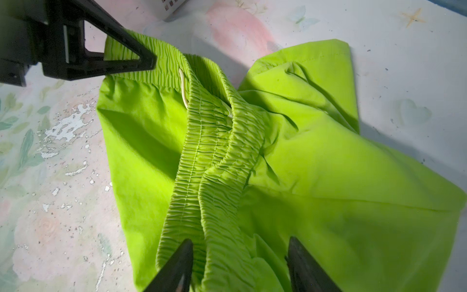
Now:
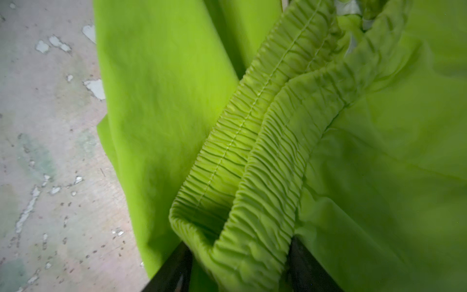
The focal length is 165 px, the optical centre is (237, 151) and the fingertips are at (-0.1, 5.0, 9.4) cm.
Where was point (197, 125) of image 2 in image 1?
[163, 208]
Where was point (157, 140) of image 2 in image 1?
[142, 223]
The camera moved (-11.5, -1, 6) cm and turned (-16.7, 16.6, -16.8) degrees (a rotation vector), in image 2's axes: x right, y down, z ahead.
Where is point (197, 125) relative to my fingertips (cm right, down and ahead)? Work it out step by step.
Same point in image 1: (163, 208)
Lens distortion: small
Without the rotation = (163, 208) rotated by (16.7, -16.6, 16.8) degrees = (91, 129)
Parallax in x = 91 - 197 = -106 px
Pixels from centre = 91 - 237 = -146 px
Depth = (focal length × move right - pixels from centre × move ahead) / parallax = (165 × (-11.5) - (-146) × 6) / (-106) = (-1897.5 - (-876)) / (-106) = -1021.5 / (-106) = 9.6 cm
Right of the camera = (x - centre x) × depth / focal length = (197 - 237) × 9.6 / 165 = -2.3 cm
Down from the camera = (y - centre y) × depth / focal length = (125 - 151) × 9.6 / 165 = -1.5 cm
From the fingertips = (right, down, depth) - fingertips = (-2.3, -1.5, 9.6) - (-0.1, 5.0, 9.4) = (-2.2, -6.5, 0.2) cm
Would closing now pinch that exact spot? no
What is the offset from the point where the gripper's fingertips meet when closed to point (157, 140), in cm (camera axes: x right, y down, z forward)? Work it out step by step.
Same point in image 1: (142, 223)
Lens distortion: small
Without the rotation = (142, 223) rotated by (16.7, -16.6, 16.8) degrees = (59, 139)
Parallax in x = 59 - 157 = -98 px
Pixels from centre = 59 - 237 = -178 px
Depth = (focal length × move right - pixels from centre × move ahead) / parallax = (165 × (-11.5) - (-178) × 6) / (-98) = (-1897.5 - (-1068)) / (-98) = -829.5 / (-98) = 8.5 cm
Right of the camera = (x - centre x) × depth / focal length = (157 - 237) × 8.5 / 165 = -4.1 cm
Down from the camera = (y - centre y) × depth / focal length = (140 - 151) × 8.5 / 165 = -0.6 cm
From the fingertips = (right, down, depth) - fingertips = (-4.1, -0.6, 8.5) - (-0.1, 5.0, 9.4) = (-4.0, -5.6, -0.9) cm
Would closing now pinch that exact spot? no
